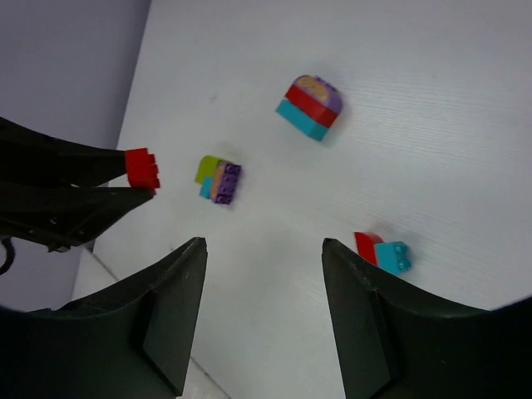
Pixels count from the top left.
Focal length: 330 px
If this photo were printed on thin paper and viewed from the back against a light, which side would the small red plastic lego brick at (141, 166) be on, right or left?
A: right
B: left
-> A
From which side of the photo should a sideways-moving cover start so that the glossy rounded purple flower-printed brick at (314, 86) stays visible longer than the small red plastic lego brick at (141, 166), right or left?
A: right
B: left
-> B
